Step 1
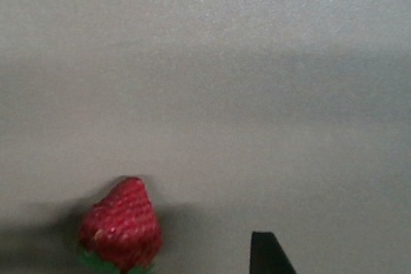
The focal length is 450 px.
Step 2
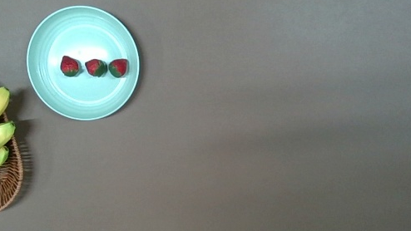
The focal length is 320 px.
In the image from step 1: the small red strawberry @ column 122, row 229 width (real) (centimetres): 3.0
